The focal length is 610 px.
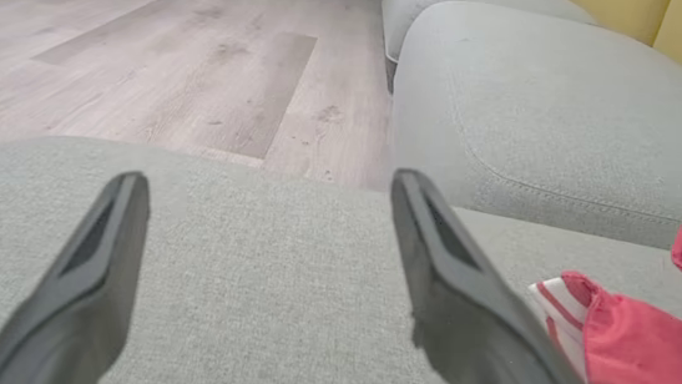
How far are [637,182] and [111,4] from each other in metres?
2.102

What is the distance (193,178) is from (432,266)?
348mm

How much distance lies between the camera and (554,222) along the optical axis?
24.38 inches

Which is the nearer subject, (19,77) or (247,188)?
(247,188)

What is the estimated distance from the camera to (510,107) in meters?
0.767

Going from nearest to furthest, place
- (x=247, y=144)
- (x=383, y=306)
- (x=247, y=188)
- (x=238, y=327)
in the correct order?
(x=238, y=327), (x=383, y=306), (x=247, y=188), (x=247, y=144)

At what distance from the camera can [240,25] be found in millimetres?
2281

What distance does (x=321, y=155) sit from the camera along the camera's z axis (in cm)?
137.9

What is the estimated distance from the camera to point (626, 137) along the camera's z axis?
718 mm

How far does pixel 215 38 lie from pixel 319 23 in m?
0.637

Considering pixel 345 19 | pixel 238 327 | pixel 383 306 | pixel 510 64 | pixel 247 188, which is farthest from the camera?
pixel 345 19

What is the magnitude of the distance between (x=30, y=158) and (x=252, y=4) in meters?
2.463

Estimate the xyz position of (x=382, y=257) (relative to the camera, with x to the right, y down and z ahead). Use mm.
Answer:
(22, 37, 359)

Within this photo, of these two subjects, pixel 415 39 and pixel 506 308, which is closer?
pixel 506 308

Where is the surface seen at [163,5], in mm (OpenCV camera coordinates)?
(-715, -755, 2350)

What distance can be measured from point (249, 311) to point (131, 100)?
1267mm

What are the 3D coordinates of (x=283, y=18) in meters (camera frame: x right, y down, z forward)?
(-0.246, -0.744, 2.544)

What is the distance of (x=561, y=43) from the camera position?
3.870ft

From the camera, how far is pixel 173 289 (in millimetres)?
292

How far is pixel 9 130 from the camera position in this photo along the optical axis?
45.48 inches

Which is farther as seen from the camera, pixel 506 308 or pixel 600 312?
pixel 600 312

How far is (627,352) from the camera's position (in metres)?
0.272

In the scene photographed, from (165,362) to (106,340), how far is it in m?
0.183
